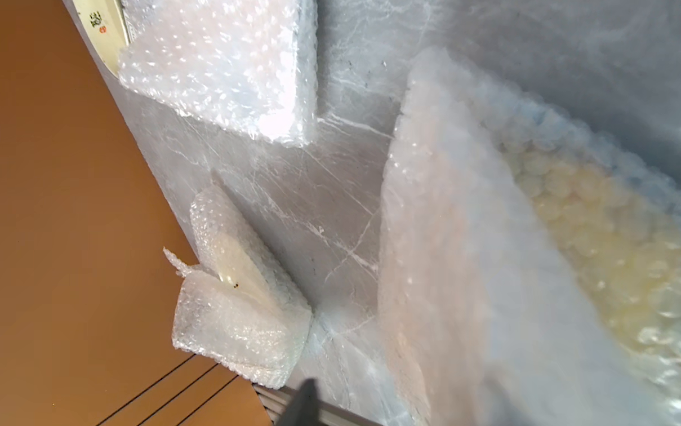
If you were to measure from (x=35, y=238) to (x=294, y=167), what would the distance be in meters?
0.490

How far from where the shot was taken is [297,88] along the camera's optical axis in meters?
0.203

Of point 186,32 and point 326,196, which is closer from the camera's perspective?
point 186,32

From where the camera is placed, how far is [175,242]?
69.7cm

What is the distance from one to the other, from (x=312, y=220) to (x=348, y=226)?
46 mm

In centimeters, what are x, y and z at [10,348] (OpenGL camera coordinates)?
(-41.6, -16.0, -58.0)

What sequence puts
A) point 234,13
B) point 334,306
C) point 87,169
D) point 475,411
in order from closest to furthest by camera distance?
1. point 475,411
2. point 234,13
3. point 334,306
4. point 87,169

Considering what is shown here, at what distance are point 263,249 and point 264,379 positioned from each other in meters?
0.133

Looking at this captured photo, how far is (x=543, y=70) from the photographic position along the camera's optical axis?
135 mm

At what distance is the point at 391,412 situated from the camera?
362 millimetres

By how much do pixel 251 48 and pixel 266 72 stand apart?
0.049 ft

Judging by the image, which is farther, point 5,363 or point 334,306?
point 5,363

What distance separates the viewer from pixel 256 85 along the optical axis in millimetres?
212

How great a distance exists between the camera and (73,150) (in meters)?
0.640

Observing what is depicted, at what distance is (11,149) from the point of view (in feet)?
1.988

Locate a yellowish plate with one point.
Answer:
[632,263]

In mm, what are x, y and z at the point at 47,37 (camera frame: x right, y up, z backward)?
(-439, 253, -643)

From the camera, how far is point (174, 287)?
27.18 inches
